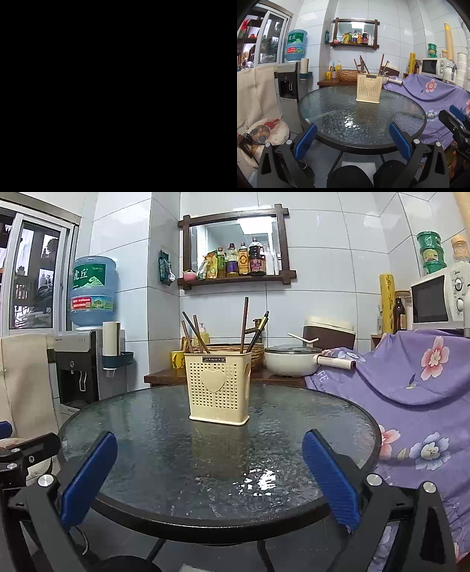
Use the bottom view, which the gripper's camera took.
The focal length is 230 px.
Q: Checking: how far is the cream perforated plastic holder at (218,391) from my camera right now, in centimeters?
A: Around 49.8 centimeters
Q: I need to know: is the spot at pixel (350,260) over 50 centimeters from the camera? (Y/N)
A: Y
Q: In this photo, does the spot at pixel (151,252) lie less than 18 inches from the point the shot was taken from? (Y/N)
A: N
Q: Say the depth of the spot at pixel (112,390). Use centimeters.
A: Around 111.4 centimeters
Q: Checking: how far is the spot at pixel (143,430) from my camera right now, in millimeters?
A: Around 464 millimeters
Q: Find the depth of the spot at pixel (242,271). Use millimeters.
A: Around 1303 millimeters
